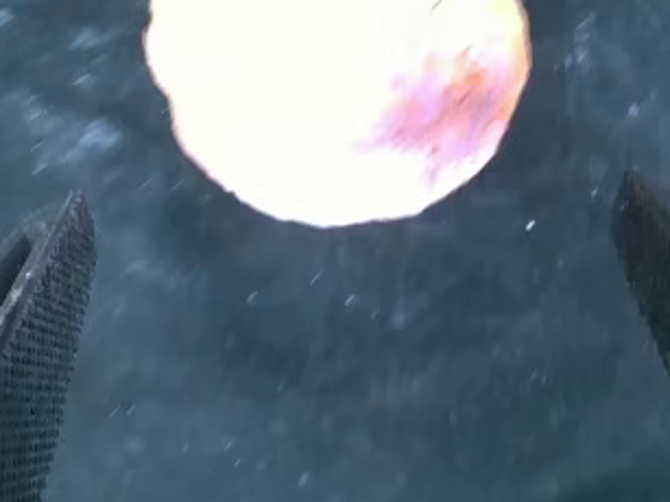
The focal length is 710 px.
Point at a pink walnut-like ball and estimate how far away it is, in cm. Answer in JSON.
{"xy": [337, 36], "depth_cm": 11.8}
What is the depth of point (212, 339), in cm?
18.8
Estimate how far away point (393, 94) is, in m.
0.121
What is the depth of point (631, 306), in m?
0.208
